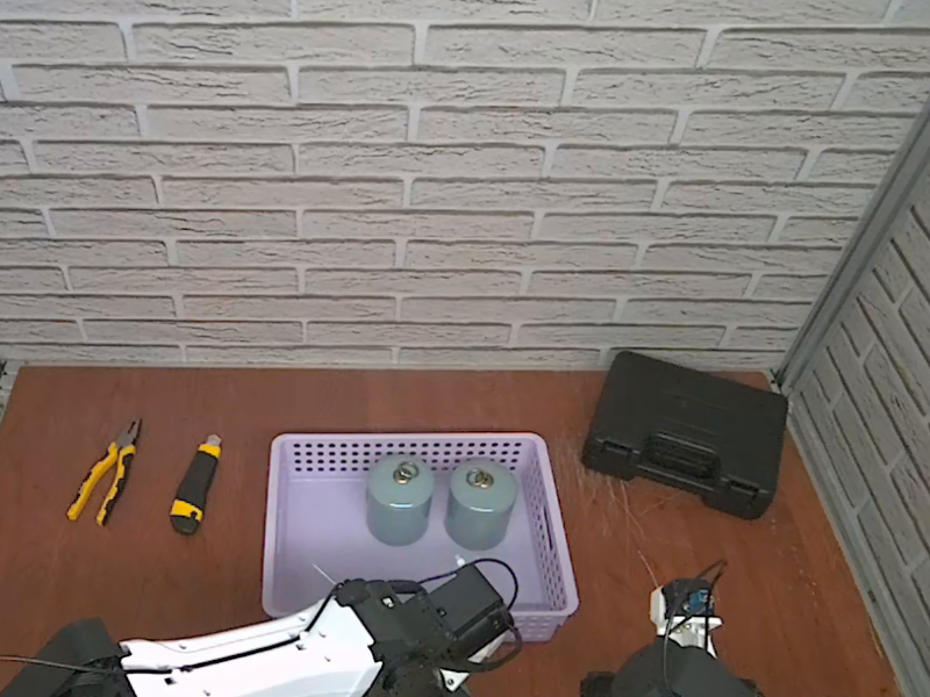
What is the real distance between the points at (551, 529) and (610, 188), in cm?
43.0
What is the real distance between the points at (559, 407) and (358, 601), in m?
0.681
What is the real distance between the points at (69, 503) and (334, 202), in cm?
50.6
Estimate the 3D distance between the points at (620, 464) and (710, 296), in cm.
29.4
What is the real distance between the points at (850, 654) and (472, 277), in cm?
64.5
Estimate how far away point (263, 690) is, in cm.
52.4
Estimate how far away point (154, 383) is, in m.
1.227
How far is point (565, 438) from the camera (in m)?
1.154
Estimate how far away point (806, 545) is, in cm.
105.0
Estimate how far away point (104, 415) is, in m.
1.176
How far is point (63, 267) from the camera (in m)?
1.133
